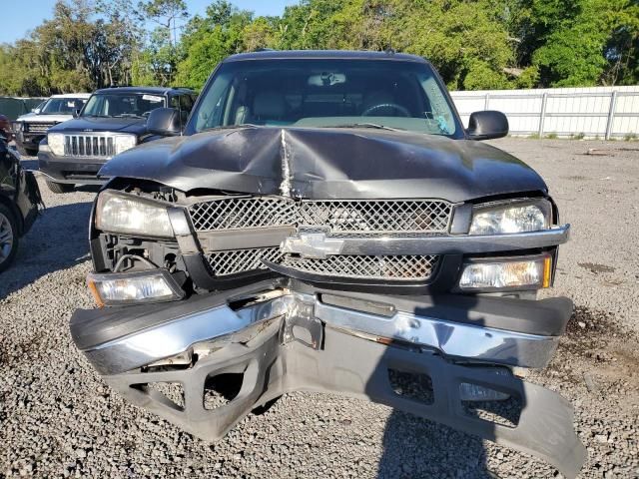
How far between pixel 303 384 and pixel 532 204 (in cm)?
130

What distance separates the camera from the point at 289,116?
3305mm

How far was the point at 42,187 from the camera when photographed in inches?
398

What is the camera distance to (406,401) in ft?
6.69

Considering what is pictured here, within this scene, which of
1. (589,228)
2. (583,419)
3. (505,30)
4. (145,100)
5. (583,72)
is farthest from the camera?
(505,30)

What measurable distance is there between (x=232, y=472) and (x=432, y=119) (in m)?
2.50

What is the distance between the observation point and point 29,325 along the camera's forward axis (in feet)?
12.2

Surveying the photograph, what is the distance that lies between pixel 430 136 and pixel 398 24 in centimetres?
3290

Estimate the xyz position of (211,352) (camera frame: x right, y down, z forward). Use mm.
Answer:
(-470, 491, 2113)

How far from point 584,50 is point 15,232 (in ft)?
112

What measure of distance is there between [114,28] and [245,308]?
204 feet

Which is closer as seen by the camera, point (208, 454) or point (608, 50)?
point (208, 454)

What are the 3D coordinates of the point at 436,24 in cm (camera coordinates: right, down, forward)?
(753, -1380, 3127)

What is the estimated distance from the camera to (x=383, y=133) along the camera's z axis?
261 centimetres

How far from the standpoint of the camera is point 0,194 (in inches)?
192

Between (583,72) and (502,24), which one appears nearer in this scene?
(583,72)

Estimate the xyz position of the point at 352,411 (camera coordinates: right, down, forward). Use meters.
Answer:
(0.19, 0.96, 2.71)

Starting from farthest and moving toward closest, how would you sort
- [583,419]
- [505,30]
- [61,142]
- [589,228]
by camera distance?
[505,30] > [61,142] > [589,228] > [583,419]

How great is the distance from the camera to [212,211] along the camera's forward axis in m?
2.04

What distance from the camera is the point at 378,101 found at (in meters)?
3.50

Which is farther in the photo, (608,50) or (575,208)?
(608,50)

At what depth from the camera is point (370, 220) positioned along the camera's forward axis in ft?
6.65

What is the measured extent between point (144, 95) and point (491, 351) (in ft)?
30.5
